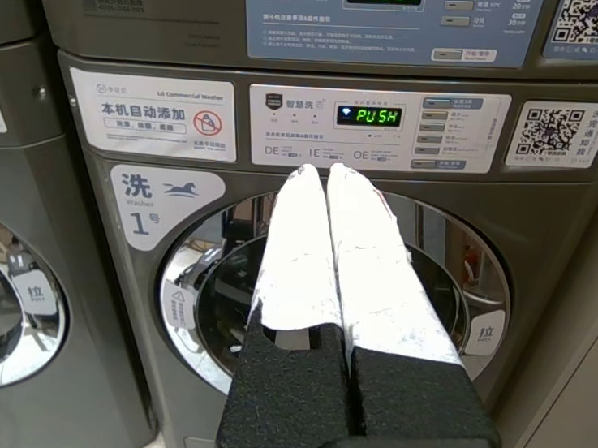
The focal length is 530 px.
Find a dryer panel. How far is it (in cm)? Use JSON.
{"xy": [392, 10], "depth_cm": 50.1}
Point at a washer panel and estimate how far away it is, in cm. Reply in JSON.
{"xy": [377, 127], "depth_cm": 58.7}
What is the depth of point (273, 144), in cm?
61.1
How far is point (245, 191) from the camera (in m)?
0.66
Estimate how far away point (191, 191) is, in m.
0.67
